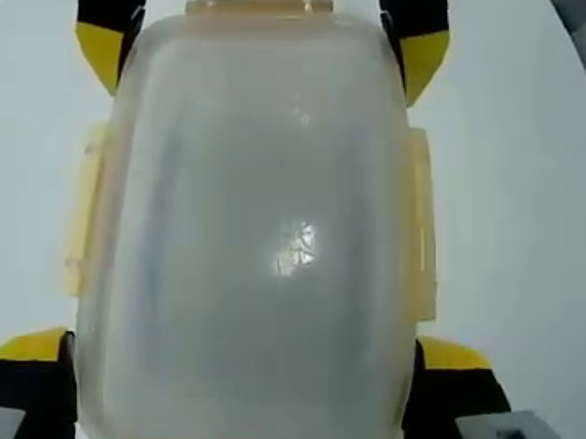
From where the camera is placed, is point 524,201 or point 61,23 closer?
point 524,201

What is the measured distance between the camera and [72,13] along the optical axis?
21.1cm

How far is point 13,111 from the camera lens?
0.626ft

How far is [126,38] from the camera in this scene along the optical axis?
100mm

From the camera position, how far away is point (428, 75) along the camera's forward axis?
117mm

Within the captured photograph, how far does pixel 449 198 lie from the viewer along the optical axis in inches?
7.13

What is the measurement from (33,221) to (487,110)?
30.2 centimetres

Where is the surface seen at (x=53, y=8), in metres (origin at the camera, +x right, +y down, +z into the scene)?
(-0.215, -0.189, 0.214)

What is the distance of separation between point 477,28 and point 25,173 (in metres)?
0.348

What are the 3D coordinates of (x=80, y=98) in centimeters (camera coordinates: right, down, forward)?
(-14.3, -8.0, 19.2)

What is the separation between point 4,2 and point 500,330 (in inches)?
20.96

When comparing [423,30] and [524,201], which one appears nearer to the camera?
[423,30]

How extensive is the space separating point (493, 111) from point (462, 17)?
0.086 meters

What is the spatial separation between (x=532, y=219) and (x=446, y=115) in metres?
0.087

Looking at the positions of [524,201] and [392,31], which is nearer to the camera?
[392,31]

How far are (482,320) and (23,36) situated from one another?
412 millimetres

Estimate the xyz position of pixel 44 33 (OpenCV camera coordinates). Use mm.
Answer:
(-210, -156, 208)

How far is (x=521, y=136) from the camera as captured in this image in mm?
191

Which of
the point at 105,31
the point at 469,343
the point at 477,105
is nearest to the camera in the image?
the point at 105,31

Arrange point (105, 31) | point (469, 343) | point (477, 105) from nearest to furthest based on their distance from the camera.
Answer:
point (105, 31)
point (469, 343)
point (477, 105)

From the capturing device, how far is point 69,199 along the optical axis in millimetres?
177

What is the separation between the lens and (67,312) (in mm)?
163

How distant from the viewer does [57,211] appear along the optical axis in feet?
0.576
